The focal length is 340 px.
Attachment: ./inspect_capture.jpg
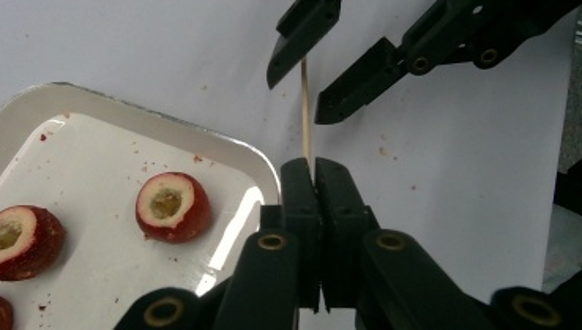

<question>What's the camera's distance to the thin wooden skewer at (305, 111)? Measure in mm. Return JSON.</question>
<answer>{"value_mm": 166}</answer>
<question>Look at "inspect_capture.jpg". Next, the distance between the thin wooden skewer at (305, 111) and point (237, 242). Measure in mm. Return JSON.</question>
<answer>{"value_mm": 70}</answer>
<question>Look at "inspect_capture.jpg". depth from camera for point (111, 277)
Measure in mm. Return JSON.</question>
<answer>{"value_mm": 147}</answer>
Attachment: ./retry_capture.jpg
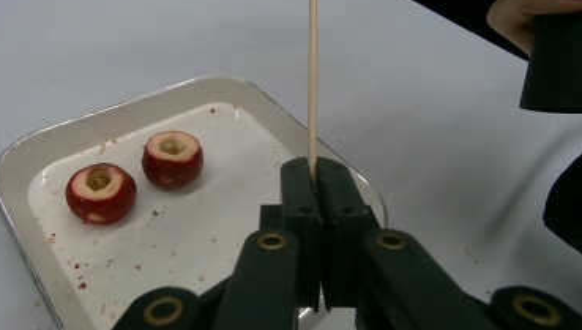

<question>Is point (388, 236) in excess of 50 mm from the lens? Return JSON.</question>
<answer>{"value": true}</answer>
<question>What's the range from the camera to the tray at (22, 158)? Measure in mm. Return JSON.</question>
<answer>{"value_mm": 160}</answer>
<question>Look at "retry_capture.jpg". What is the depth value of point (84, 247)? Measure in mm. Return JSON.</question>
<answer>{"value_mm": 149}</answer>
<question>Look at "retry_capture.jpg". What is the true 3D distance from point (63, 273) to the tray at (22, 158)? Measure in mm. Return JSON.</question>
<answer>{"value_mm": 64}</answer>
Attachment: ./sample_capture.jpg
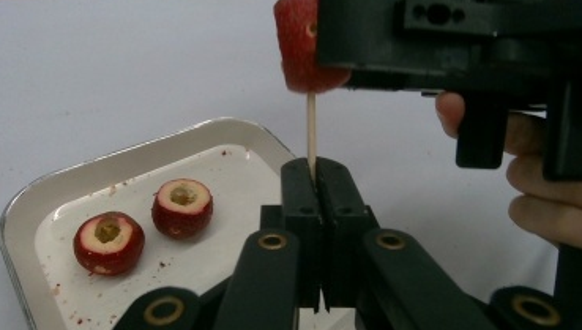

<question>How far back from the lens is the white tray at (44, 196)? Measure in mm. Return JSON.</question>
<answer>{"value_mm": 165}</answer>
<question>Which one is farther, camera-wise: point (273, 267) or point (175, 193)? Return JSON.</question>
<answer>{"value": "point (175, 193)"}</answer>
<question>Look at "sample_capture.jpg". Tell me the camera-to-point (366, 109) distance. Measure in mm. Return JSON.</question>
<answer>{"value_mm": 310}</answer>
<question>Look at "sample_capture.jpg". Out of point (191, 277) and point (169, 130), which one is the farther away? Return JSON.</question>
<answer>{"value": "point (169, 130)"}</answer>
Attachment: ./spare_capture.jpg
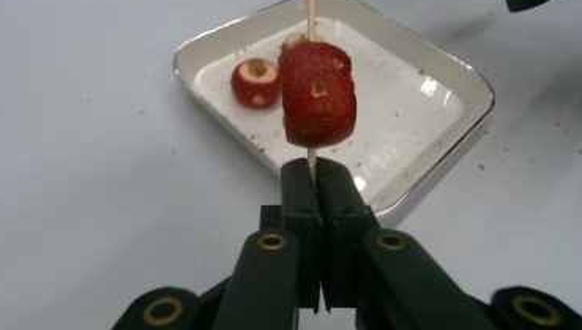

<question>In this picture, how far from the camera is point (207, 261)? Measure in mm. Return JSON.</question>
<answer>{"value_mm": 144}</answer>
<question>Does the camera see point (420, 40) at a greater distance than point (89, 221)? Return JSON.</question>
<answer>{"value": true}</answer>
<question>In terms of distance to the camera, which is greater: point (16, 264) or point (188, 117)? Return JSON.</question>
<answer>{"value": "point (188, 117)"}</answer>
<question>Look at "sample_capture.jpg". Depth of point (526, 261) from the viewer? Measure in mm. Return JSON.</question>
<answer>{"value_mm": 229}</answer>
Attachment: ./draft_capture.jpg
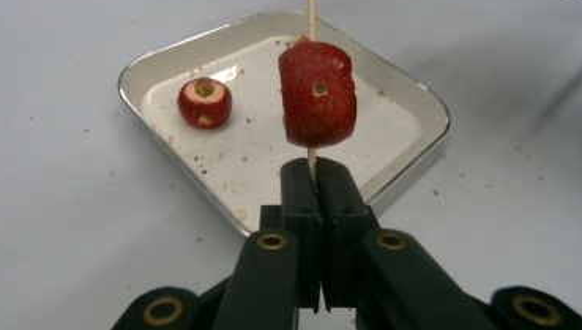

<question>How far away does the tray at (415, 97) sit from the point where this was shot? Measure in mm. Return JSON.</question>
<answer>{"value_mm": 220}</answer>
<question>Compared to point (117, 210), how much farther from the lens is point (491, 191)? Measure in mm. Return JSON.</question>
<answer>{"value_mm": 41}</answer>
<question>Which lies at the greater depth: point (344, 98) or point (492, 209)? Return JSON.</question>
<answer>{"value": "point (492, 209)"}</answer>
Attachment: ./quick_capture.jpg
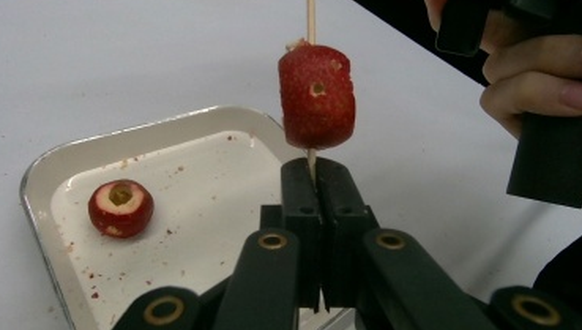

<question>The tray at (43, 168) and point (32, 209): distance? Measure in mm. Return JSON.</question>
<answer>{"value_mm": 27}</answer>
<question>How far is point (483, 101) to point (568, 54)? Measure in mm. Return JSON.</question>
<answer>{"value_mm": 33}</answer>
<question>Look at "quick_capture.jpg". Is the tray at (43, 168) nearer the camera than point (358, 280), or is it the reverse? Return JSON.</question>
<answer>{"value": "point (358, 280)"}</answer>
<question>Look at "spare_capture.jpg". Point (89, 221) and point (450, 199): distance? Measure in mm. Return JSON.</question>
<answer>{"value_mm": 176}</answer>
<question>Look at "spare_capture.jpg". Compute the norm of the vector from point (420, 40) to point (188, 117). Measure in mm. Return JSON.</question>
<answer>{"value_mm": 161}</answer>
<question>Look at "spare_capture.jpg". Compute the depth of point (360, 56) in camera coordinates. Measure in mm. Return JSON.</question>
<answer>{"value_mm": 241}</answer>
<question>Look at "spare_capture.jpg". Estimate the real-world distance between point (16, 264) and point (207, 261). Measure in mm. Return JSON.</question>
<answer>{"value_mm": 77}</answer>
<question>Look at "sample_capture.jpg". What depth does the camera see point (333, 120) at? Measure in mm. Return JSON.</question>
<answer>{"value_mm": 286}</answer>
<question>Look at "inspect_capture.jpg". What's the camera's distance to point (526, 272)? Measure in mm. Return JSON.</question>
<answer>{"value_mm": 152}</answer>
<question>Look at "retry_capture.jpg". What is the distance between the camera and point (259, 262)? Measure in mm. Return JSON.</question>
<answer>{"value_mm": 58}</answer>
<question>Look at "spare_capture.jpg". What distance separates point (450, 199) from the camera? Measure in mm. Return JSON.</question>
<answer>{"value_mm": 181}</answer>
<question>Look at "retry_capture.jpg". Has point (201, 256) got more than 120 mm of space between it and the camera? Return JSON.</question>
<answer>{"value": true}</answer>
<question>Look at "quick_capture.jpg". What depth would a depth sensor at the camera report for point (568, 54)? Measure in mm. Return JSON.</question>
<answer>{"value_mm": 119}</answer>
